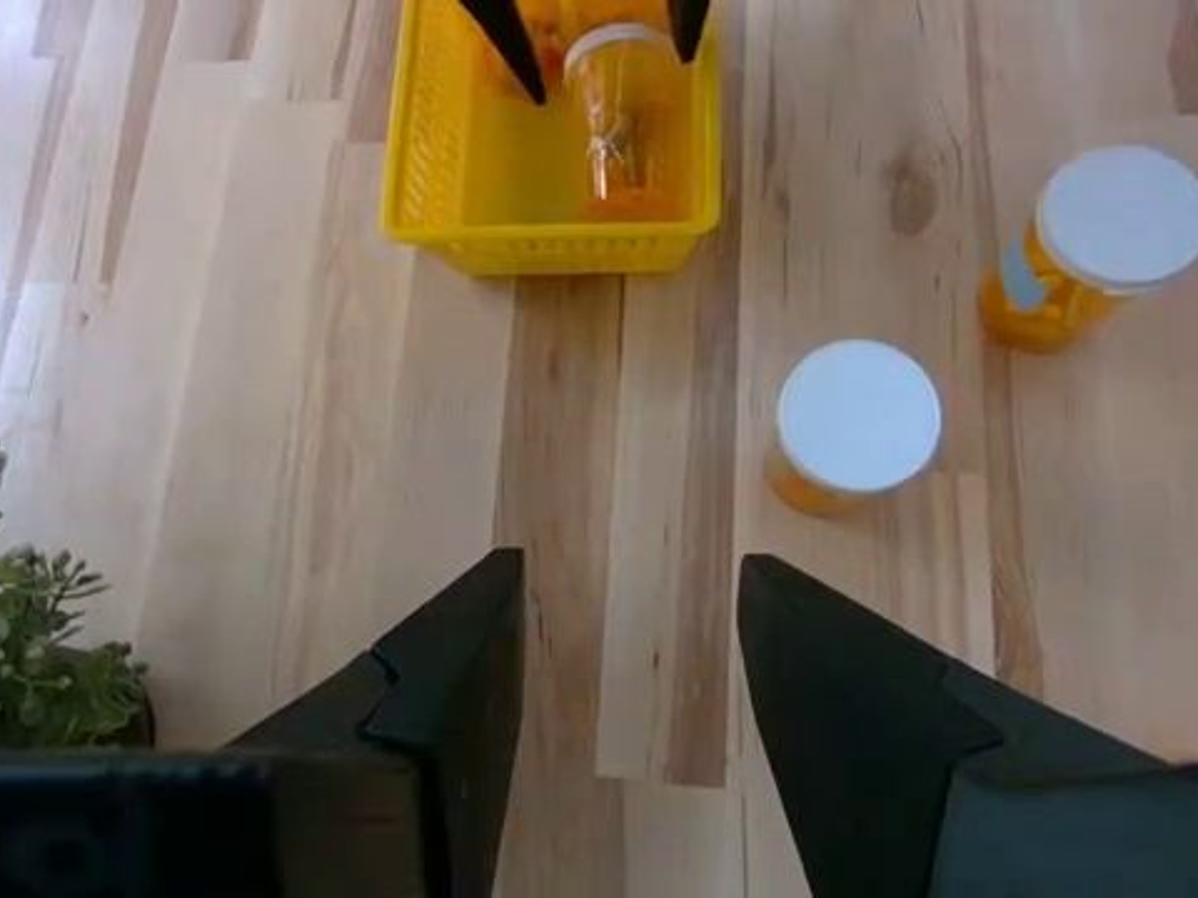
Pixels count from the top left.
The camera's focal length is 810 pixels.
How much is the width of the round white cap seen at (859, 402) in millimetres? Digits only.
44

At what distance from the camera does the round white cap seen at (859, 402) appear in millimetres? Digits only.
232

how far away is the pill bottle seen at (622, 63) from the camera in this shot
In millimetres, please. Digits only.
298

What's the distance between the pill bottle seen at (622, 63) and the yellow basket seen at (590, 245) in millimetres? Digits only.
76

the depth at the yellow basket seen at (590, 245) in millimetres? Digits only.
280

